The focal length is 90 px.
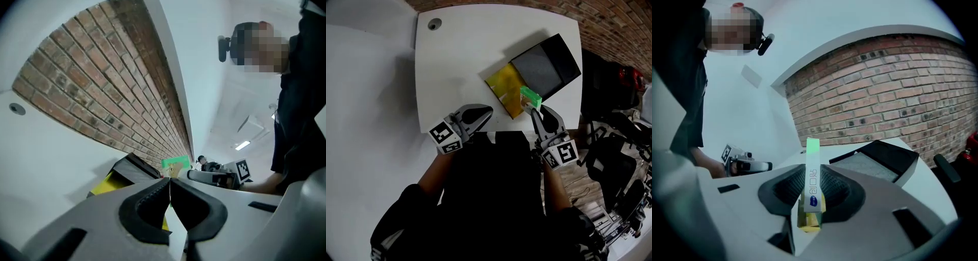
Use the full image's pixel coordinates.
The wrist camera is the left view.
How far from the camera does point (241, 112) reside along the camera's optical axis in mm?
2196

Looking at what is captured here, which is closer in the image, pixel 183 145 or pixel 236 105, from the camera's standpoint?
pixel 183 145

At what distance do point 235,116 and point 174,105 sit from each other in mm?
2779

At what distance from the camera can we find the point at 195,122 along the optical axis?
1266 mm

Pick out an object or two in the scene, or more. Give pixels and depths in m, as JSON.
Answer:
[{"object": "open box", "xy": [130, 167], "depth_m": 0.341}, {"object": "green carton", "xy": [174, 162], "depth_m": 0.222}]

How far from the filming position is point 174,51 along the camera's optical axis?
0.42 meters

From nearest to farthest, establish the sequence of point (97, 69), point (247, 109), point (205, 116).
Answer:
point (97, 69) → point (205, 116) → point (247, 109)

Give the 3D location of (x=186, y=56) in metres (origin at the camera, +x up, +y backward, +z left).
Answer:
(0.501, -0.487, -0.150)

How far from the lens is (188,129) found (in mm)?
1318

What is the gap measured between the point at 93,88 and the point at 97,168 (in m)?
0.36

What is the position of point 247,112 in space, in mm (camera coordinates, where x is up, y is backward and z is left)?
(557, -2009, -2555)

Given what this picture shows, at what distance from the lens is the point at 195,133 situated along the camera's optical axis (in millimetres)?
1598

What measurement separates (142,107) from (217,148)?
5212 mm

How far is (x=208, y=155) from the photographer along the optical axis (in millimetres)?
4360

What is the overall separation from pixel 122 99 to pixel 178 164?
0.47m

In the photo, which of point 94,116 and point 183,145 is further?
point 183,145

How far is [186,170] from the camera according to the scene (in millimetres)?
216

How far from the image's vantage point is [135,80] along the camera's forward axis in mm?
492
